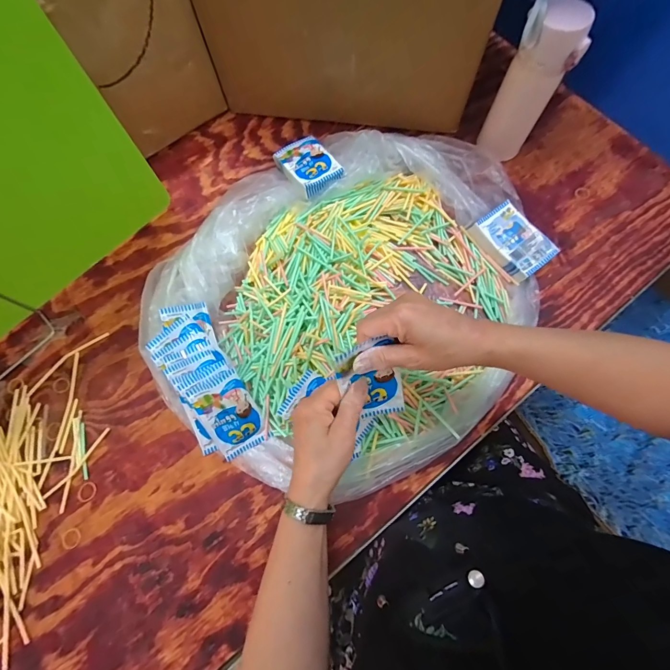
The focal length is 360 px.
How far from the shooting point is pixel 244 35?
0.505 meters

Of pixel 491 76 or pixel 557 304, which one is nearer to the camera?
pixel 557 304

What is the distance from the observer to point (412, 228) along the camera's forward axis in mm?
537

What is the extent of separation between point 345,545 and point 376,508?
0.055 m

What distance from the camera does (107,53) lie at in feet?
1.459

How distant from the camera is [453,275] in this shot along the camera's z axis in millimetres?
522

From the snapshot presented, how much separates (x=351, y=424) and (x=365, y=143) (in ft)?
1.348

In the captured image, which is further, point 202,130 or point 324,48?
point 202,130

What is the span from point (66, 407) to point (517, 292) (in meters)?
0.636

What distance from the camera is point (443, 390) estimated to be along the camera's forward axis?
45.8 centimetres

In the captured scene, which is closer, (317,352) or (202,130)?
(317,352)

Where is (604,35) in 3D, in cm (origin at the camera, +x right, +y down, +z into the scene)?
(58.6, -65.2, 78.9)

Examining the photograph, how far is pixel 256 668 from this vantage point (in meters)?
0.289

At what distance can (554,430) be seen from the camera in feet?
2.294

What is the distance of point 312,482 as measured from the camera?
325 mm

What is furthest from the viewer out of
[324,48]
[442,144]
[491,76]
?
[491,76]

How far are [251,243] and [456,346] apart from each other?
0.340 metres

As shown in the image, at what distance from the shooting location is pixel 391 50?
1.765 feet

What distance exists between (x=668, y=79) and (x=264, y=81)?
0.806 m

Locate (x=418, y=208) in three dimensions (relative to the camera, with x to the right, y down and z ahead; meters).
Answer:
(0.127, -0.193, 0.553)

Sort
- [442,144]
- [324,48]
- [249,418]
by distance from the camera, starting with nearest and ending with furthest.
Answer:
[249,418] → [324,48] → [442,144]

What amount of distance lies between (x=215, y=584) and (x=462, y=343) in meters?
0.397

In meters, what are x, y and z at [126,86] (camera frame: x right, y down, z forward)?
(-0.287, -0.343, 0.500)
